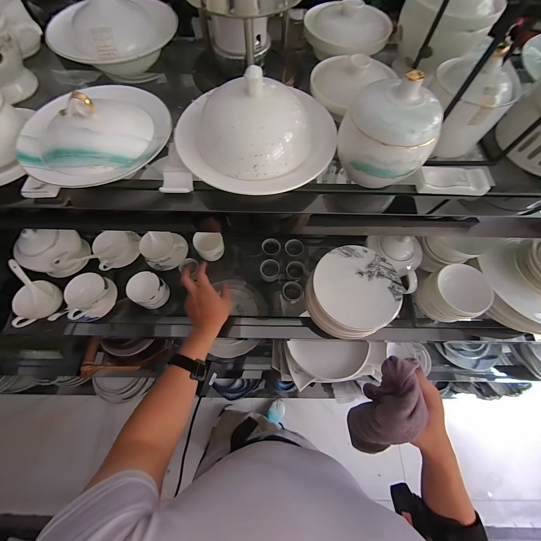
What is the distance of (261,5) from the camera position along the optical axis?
29.9 cm

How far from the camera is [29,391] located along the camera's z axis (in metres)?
1.293

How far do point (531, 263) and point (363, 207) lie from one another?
0.451 metres

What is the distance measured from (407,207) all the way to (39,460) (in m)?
2.210

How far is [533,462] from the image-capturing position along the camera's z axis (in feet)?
4.054

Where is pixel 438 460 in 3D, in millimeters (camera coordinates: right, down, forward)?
(245, 278, 345)

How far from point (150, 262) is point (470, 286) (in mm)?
758

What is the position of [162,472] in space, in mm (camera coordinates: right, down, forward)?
(-162, 303, 355)

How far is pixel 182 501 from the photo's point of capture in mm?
208

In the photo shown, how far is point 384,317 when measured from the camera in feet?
1.652

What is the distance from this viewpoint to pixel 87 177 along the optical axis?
0.259 meters

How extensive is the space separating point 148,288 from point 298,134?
0.471 metres

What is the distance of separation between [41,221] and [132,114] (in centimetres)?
51.3

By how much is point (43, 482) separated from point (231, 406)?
3.763ft

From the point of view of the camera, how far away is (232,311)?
33.59 inches

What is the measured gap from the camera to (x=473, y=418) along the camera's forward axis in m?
1.401

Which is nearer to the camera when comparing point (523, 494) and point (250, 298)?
point (250, 298)

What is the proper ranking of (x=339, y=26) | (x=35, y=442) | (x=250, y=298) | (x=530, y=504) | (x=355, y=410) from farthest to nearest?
(x=35, y=442)
(x=530, y=504)
(x=250, y=298)
(x=355, y=410)
(x=339, y=26)

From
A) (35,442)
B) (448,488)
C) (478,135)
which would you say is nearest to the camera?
(478,135)

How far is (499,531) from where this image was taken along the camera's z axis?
1.133 m

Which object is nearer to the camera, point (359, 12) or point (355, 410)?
point (359, 12)

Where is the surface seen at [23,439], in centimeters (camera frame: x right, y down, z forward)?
(-144.4, 98.5, 137.7)

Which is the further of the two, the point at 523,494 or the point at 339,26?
the point at 523,494
